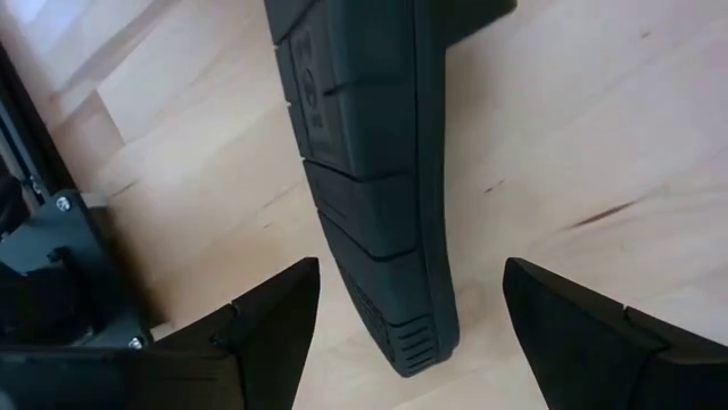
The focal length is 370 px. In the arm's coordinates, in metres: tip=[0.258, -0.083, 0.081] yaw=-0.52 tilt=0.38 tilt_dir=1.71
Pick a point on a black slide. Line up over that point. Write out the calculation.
Black slide: pixel (360, 47)
Spot straight below the gripper: (406, 265)
Offset right in the image ≈ -0.010 m
Offset up in the image ≈ 0.063 m
Image right, in the arm's axes = (cos(yaw), sin(yaw)) = (cos(-0.52), sin(-0.52)) = (0.868, -0.497)
Image up, in the arm's axes = (-sin(yaw), cos(yaw)) = (0.497, 0.868)
Move = offset right × image right + offset up × image up = -0.010 × (0.868, -0.497) + 0.063 × (0.497, 0.868) = (0.023, 0.060) m
New position = tip + move = (0.258, -0.083) + (0.023, 0.060) = (0.281, -0.023) m
Distance to move = √(0.023² + 0.060²) = 0.064 m
Already lined up (within 0.02 m)? 0.064 ≥ 0.02, so no
